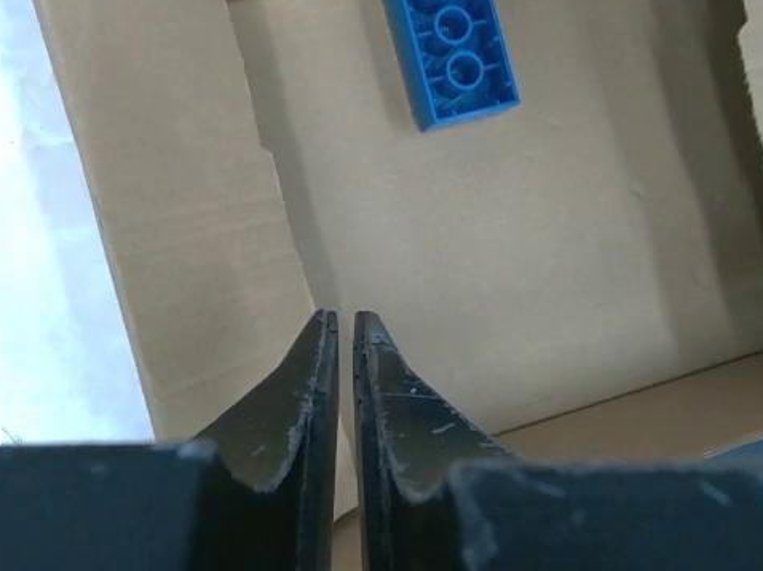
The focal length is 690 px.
Operator: Say the box at x=712, y=211 is blown rightward. Does it drift toward the edge or the middle of the image?
Robot: the edge
Operator: If a printed copy of the photo were rotated by 180 degrees twice, where would the box at x=712, y=211 be, right or left?
Robot: right
